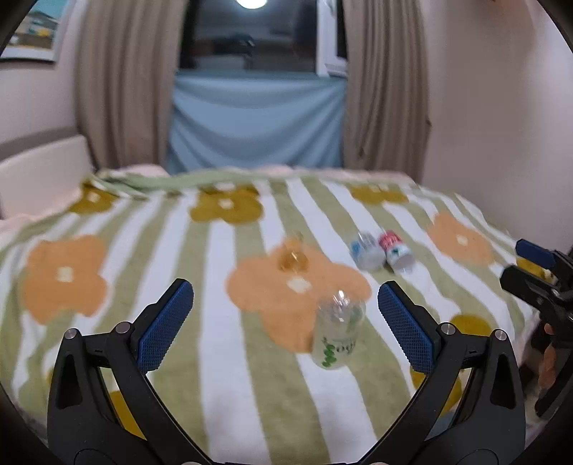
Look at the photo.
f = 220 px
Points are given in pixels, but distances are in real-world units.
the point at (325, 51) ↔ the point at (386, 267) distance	137.0 cm.
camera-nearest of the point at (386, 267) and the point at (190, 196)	The point at (386, 267).
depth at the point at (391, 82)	108.4 cm.
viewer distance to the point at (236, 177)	76.3 cm.
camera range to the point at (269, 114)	113.1 cm.
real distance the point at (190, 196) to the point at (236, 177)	17.6 cm.
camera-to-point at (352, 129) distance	123.7 cm.
